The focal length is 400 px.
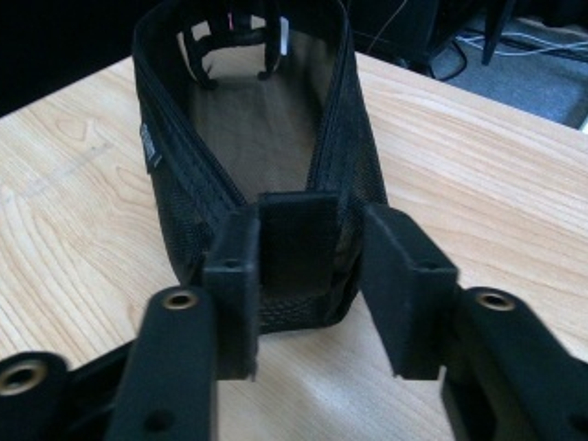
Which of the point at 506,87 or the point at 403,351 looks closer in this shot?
the point at 403,351

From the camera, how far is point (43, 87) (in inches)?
12.22

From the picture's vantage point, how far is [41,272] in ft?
0.574

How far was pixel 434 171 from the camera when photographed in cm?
22.4

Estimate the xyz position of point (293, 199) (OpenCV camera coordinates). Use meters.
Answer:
(0.000, -0.005, 0.093)

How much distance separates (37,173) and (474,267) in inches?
9.20

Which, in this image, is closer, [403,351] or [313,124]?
[403,351]

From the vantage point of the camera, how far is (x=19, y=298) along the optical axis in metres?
0.166

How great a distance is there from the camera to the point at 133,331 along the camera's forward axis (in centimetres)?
15.8

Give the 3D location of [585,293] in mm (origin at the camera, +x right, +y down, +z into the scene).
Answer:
(124, 31, 175)

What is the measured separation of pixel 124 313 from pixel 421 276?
0.436ft

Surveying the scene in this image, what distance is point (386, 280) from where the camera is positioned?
8.6 centimetres

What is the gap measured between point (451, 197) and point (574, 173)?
0.242 feet

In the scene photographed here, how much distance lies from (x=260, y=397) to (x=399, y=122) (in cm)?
18.5

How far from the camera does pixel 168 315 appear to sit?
6.5 centimetres

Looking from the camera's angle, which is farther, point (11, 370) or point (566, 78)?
point (566, 78)

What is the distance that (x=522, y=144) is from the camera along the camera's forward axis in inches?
9.48

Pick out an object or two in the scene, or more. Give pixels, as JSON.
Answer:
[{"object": "black mesh pouch", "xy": [252, 149]}]
